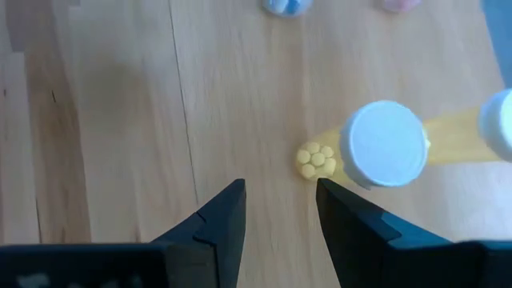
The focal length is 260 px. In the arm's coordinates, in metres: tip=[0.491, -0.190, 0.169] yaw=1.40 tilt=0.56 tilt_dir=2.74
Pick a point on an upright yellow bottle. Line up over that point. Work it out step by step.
Upright yellow bottle: at (384, 146)
Where the gripper would land: (276, 189)
Offset right in the picture ≈ 0.021 m
Offset up in the picture ≈ 0.013 m
Picture right, in the arm's axes = (cos(yaw), sin(yaw)) = (cos(1.40), sin(1.40)) = (0.170, 0.985)
Picture up, in the arm's axes = (-sin(yaw), cos(yaw)) = (-0.985, 0.170)
Move = offset right × picture right + offset up × picture up = 0.021 × (0.170, 0.985) + 0.013 × (-0.985, 0.170) = (-0.009, 0.023) m
Goal = tip + move = (0.491, -0.190) + (-0.009, 0.023) = (0.482, -0.167) m
Length of the move = √((-0.009)² + 0.023²) = 0.025 m
Lined up to begin with (within 0.02 m)? 0.025 ≥ 0.02, so no
